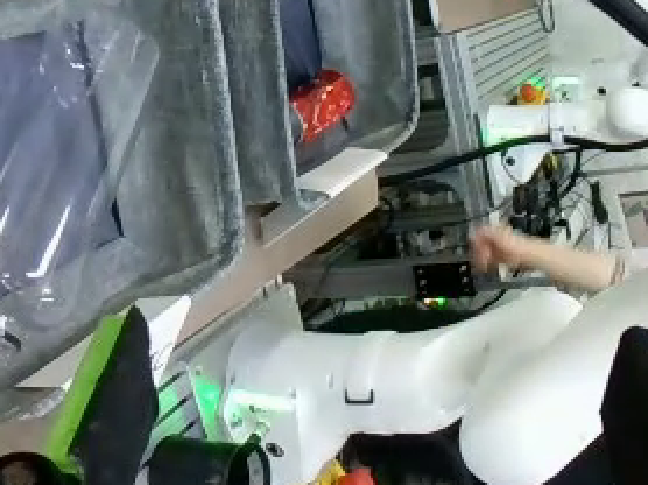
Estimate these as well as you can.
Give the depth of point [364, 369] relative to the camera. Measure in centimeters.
79.2 centimeters.
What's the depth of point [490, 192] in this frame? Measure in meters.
1.432 meters.
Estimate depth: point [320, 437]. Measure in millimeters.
822 millimeters.
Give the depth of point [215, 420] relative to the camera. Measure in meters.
0.807 meters.
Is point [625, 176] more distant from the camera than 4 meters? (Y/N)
N.
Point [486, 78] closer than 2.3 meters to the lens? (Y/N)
Y.
